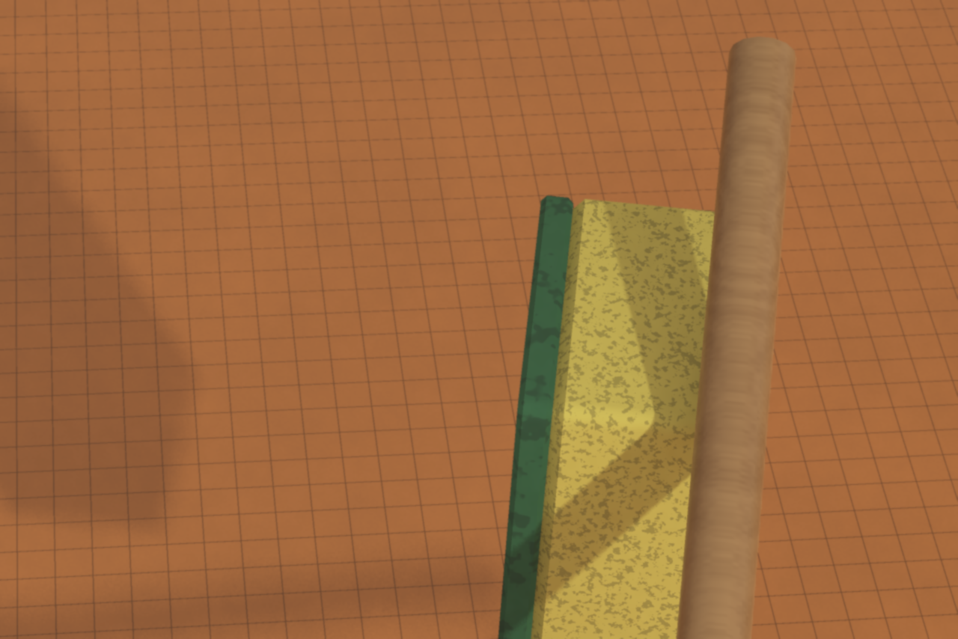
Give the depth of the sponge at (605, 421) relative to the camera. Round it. About 0.50 meters
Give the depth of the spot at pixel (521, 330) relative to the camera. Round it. About 0.89 meters
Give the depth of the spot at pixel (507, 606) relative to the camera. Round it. About 0.54 meters
